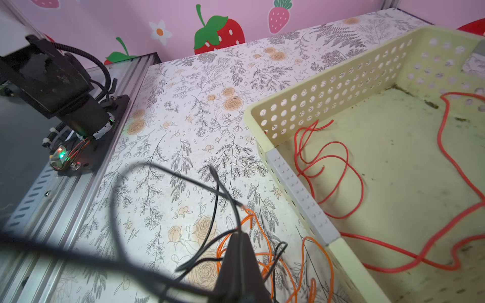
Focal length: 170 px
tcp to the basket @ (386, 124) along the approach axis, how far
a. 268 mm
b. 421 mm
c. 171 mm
c.
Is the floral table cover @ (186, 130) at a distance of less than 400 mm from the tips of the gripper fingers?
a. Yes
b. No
a.
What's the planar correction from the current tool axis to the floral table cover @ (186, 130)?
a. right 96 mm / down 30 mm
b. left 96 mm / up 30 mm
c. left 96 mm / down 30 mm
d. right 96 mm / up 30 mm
c.
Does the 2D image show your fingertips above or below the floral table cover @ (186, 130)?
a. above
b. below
b.
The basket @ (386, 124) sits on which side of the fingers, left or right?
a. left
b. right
b.
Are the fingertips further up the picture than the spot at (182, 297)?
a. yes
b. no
a.
